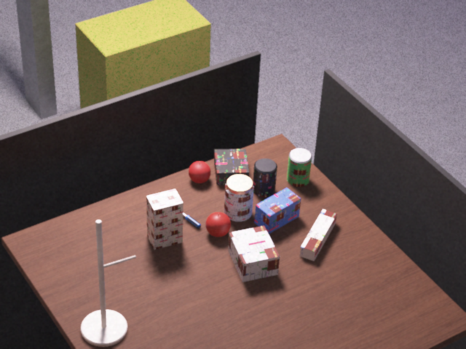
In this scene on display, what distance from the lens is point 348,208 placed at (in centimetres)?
357.3

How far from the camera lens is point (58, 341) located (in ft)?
13.524

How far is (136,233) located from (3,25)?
2826 millimetres

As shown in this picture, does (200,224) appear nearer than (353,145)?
Yes

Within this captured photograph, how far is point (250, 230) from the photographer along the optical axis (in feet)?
11.040

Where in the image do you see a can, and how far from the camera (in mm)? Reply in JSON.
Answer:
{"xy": [264, 177], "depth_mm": 3535}

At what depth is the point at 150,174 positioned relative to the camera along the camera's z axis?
3.866m

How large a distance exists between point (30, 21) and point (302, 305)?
2.323 metres

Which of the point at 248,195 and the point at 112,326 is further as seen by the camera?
the point at 248,195

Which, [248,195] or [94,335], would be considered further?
[248,195]

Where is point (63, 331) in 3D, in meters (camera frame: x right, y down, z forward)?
(-0.476, 0.441, 3.139)

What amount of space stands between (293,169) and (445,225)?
510 mm

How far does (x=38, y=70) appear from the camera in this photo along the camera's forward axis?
5156mm

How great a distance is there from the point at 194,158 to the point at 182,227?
0.600 meters

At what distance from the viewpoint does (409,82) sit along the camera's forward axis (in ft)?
18.670

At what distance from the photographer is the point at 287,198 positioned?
11.424 ft

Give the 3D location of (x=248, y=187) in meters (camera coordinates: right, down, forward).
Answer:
(0.048, 0.041, 3.433)

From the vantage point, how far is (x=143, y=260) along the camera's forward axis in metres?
3.359
